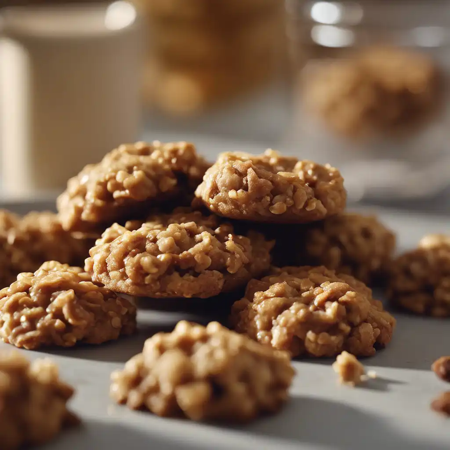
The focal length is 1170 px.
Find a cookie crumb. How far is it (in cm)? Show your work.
Position in the image: (349, 369)
Endpoints: (338, 355), (360, 383)
Size in pixels = sqrt((360 - 338)^2 + (383 - 355)^2) = 36 px
Real size: about 1.2 cm
Depth = focal length * real size / size in pixels = 1170 * 1.2 / 36 = 39.0 cm
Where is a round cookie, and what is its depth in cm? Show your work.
Position in the image: (176, 259)
Endpoints: (86, 261), (268, 257)
Size in pixels = sqrt((268 - 86)^2 + (261 - 257)^2) = 182 px
Real size: about 6.3 cm
Depth = focal length * real size / size in pixels = 1170 * 6.3 / 182 = 40.5 cm
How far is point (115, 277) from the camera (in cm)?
40.5
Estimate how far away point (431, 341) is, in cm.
42.4
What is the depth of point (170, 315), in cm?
44.1
